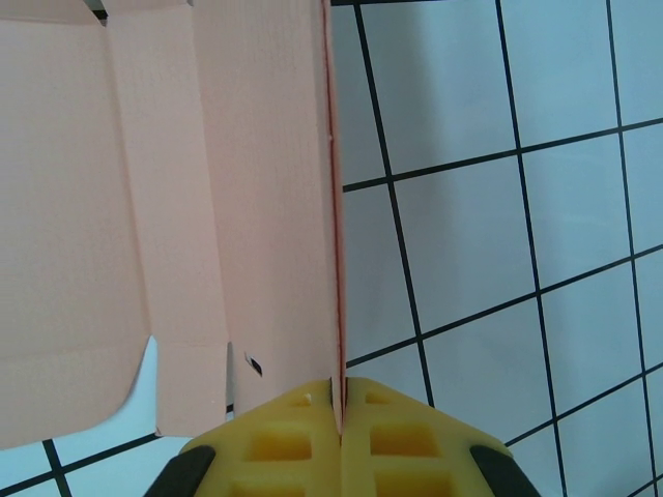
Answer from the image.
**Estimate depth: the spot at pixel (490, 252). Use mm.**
About 270 millimeters.

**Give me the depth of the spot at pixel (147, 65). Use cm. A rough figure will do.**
Approximately 18 centimeters.

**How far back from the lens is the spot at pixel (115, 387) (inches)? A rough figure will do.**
8 inches from the camera.

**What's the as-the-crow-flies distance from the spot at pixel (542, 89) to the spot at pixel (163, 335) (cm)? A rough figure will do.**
About 28 centimeters, straight-line.

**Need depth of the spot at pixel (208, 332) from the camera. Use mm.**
206 millimeters, roughly.

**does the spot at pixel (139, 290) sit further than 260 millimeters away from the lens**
Nope.

